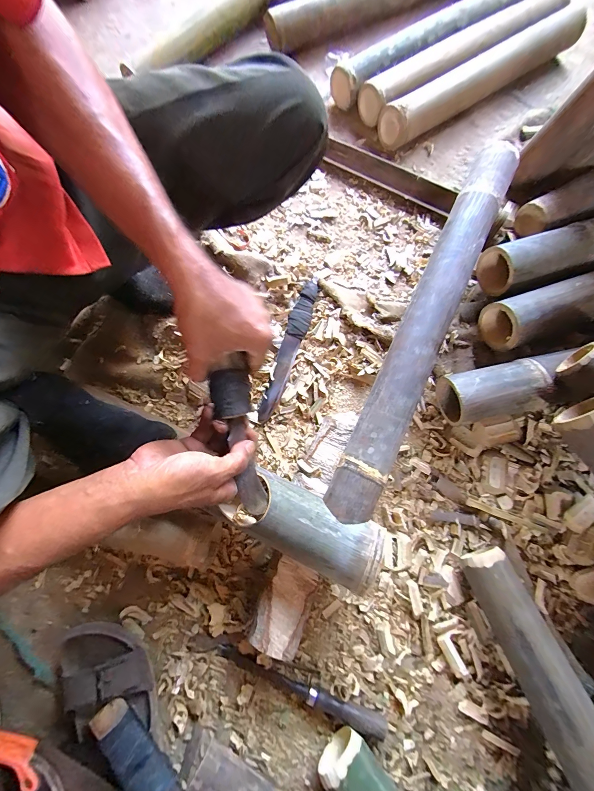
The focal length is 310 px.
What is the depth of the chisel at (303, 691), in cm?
42.8
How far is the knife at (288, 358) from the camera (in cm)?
54.3
